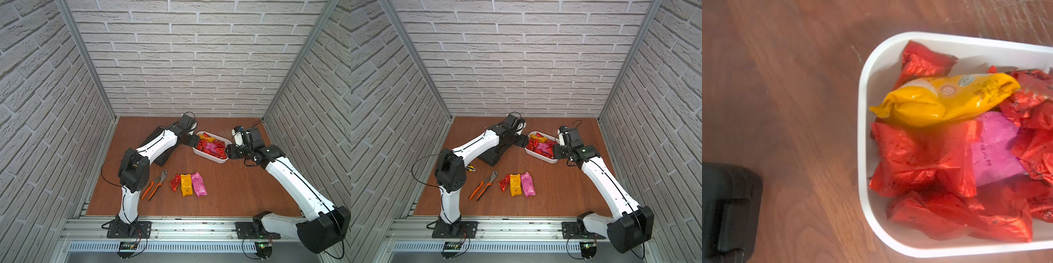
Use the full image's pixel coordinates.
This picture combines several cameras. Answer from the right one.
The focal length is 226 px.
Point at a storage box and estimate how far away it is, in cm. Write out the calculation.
Pixel: (1002, 249)
Endpoints: (987, 39), (998, 253)
Size in pixels = √((998 − 987)² + (253 − 39)²) = 214 px
True size ≈ 16.9 cm
Depth = focal length × true size / size in pixels = 226 × 16.9 / 214 = 17.8 cm
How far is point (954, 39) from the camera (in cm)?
19.3
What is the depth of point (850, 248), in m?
0.22
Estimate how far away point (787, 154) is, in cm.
22.0
